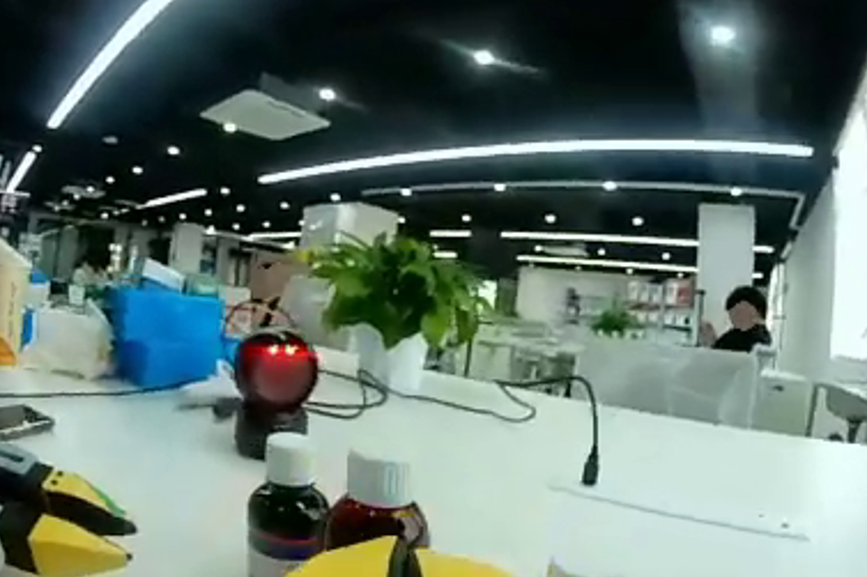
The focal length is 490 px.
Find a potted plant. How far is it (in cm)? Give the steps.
Location: (403, 297)
Edges: (345, 242), (438, 344)
Span in pixels = sqrt((438 - 345)^2 + (344 - 242)^2) = 138 px
Actual span ≈ 27.6 cm
Depth = focal length * actual span / span in pixels = 490 * 27.6 / 138 = 98.0 cm
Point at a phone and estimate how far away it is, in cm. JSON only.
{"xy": [14, 421], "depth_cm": 35.8}
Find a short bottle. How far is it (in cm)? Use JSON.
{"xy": [286, 509], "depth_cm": 23.3}
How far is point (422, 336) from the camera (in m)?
0.974
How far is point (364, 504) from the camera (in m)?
0.191
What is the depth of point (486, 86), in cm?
342.2
